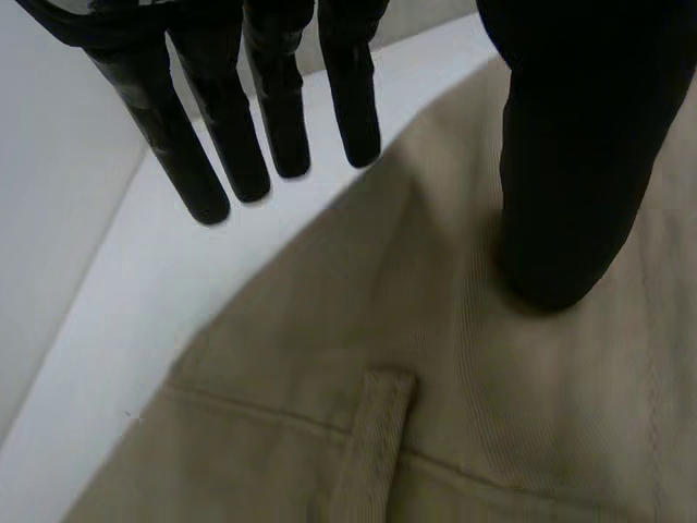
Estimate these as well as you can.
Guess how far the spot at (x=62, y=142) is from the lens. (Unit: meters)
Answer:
Roughly 0.384 meters.
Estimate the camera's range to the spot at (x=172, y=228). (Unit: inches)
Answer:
Roughly 14.3 inches.
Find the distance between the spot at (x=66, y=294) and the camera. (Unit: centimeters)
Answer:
Roughly 32.5 centimeters.
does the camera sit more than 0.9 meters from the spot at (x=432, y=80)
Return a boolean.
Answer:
False
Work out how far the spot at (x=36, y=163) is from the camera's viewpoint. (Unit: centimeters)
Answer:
Roughly 34.4 centimeters.
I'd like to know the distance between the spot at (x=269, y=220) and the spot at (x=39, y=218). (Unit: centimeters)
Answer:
Roughly 17.8 centimeters.
